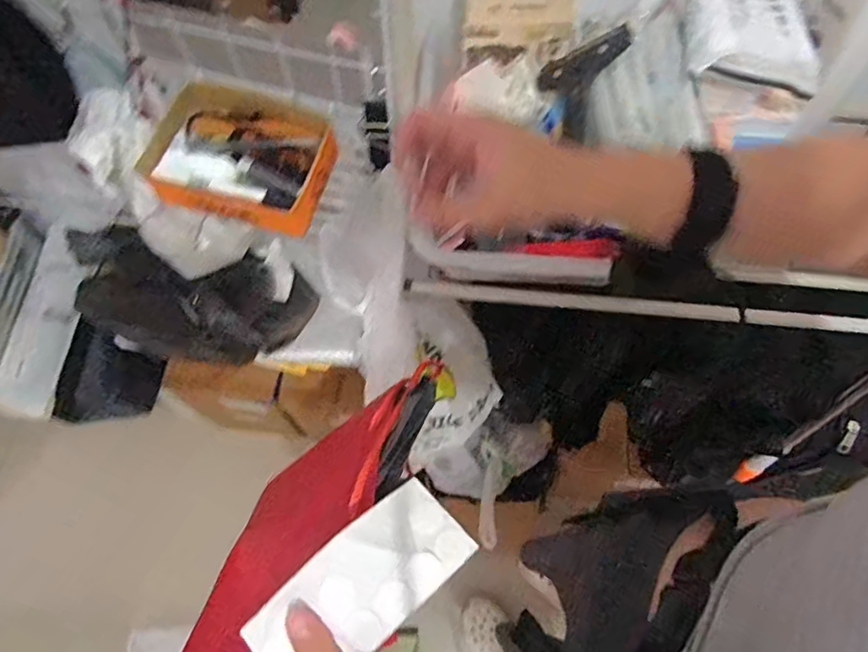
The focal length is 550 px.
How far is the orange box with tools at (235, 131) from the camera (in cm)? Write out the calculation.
Opposite edges: (154, 131), (329, 180)
Physical span ≈ 20.1 cm
Apparent span = √((329 - 154)² + (180 - 131)²) = 182 px
Distance from the camera = focal length × physical span / apparent span = 550 × 20.1 / 182 = 60.7 cm
